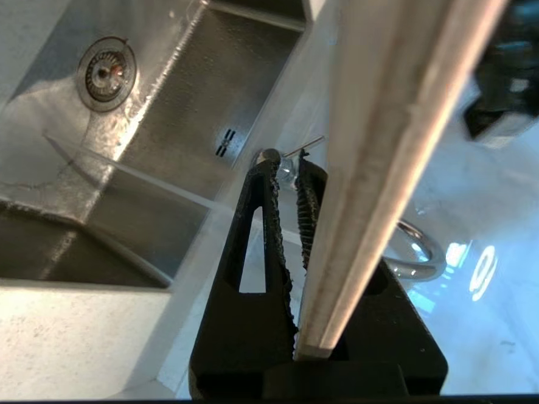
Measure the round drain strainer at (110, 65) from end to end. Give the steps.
Actual size ≈ 11.1 cm
Edge pixels: (90, 107), (123, 40)
Apparent size = √((123 − 90)² + (107 − 40)²) = 75 px
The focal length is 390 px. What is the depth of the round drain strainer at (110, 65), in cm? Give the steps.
Distance = focal length × actual size / apparent size = 390 × 11.1 / 75 = 57.7 cm
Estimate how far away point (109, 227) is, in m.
0.626
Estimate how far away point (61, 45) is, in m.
0.490
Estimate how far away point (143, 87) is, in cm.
64.7
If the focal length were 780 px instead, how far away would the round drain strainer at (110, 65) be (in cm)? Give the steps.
Distance = focal length × actual size / apparent size = 780 × 11.1 / 75 = 115.4 cm
